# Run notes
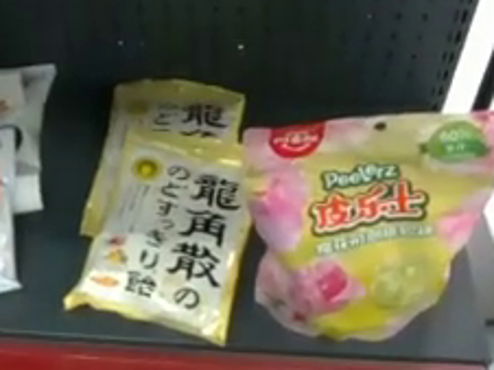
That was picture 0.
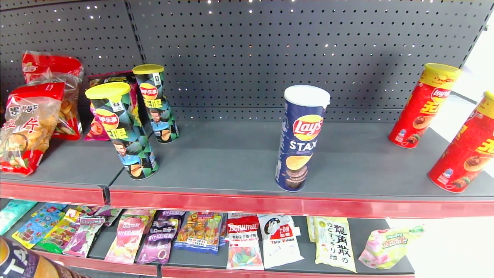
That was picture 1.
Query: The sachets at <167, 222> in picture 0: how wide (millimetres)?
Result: About 124mm
